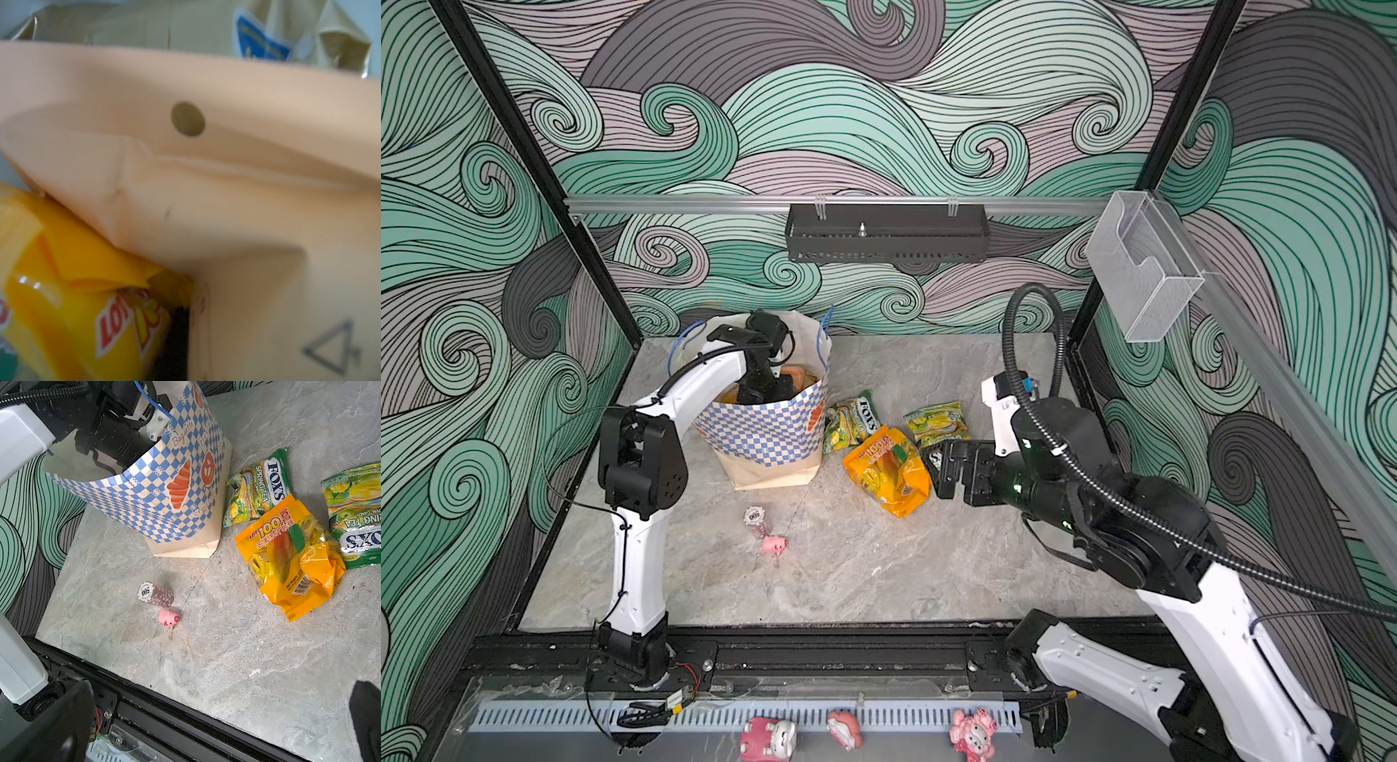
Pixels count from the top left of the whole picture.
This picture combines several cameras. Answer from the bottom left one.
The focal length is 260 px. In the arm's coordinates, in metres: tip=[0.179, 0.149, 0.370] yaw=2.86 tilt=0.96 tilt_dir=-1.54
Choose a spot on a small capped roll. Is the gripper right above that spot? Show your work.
Small capped roll: pixel (154, 594)
Where the gripper would land: (317, 678)
Error right in the picture ≈ -0.275 m
Error up in the picture ≈ 0.141 m
Picture right, in the arm's axes = (cos(yaw), sin(yaw)) = (cos(2.86), sin(2.86)) = (-0.961, 0.278)
Picture up, in the arm's axes = (-sin(yaw), cos(yaw)) = (-0.278, -0.961)
Move = error right × picture right + error up × picture up = -0.275 × (-0.961, 0.278) + 0.141 × (-0.278, -0.961) = (0.225, -0.212) m
Goal = tip + move = (0.179, 0.149) + (0.225, -0.212) = (0.404, -0.063) m
Length of the move = √(0.225² + (-0.212)²) = 0.309 m
Lined up (within 0.02 m)? 0.309 ≥ 0.02, so no
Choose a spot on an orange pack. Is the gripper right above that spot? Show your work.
Orange pack: pixel (289, 552)
Where the gripper would land: (317, 678)
Error right in the picture ≈ -0.009 m
Error up in the picture ≈ 0.170 m
Picture right, in the arm's axes = (cos(yaw), sin(yaw)) = (cos(2.86), sin(2.86)) = (-0.961, 0.278)
Picture up, in the arm's axes = (-sin(yaw), cos(yaw)) = (-0.278, -0.961)
Move = error right × picture right + error up × picture up = -0.009 × (-0.961, 0.278) + 0.170 × (-0.278, -0.961) = (-0.039, -0.166) m
Goal = tip + move = (0.179, 0.149) + (-0.039, -0.166) = (0.140, -0.017) m
Length of the move = √((-0.039)² + (-0.166)²) = 0.171 m
Lined up (within 0.02 m)? 0.171 ≥ 0.02, so no
